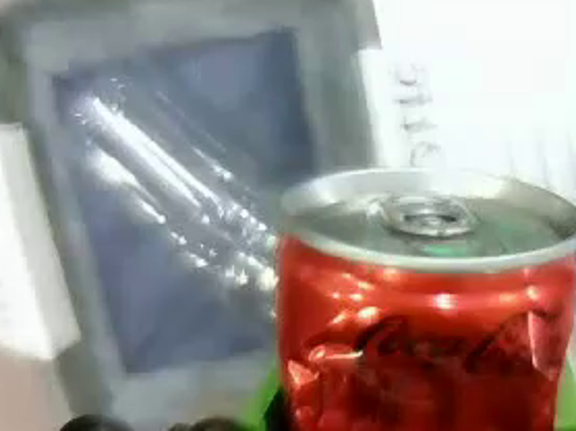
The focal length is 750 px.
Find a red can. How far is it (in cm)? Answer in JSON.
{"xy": [429, 282], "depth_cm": 10.6}
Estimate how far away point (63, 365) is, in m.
0.399
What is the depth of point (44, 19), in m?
0.425
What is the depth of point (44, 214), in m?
0.413
